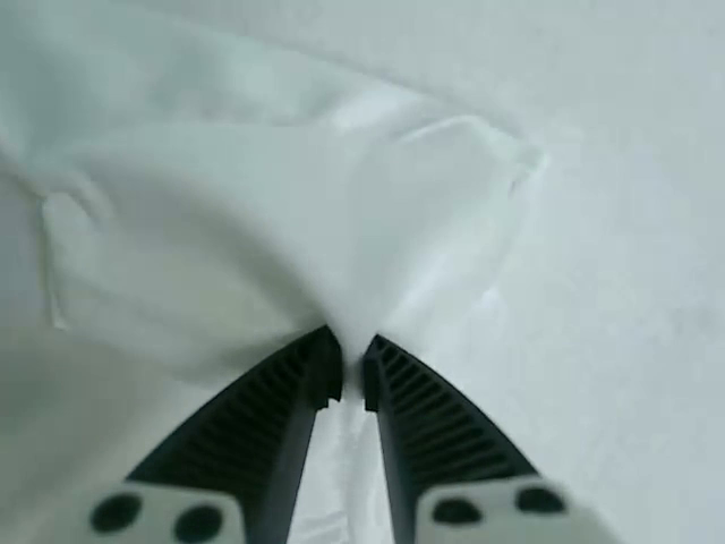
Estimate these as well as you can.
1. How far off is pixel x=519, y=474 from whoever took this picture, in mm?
Approximately 84 millimetres.
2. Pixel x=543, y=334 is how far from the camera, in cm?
Approximately 18.5 centimetres.
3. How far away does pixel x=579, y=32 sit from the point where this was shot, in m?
Approximately 0.171 metres.
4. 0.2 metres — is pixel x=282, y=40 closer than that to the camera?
Yes.
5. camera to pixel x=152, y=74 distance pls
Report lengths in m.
Approximately 0.145 metres.
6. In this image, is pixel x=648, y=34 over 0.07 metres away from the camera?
Yes.
